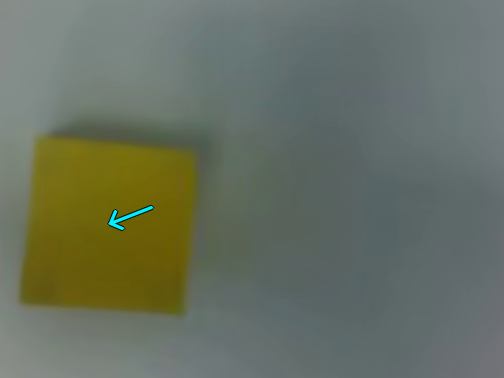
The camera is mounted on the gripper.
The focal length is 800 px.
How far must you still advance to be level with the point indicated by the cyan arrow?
0.067 m
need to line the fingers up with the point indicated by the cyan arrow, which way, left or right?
left
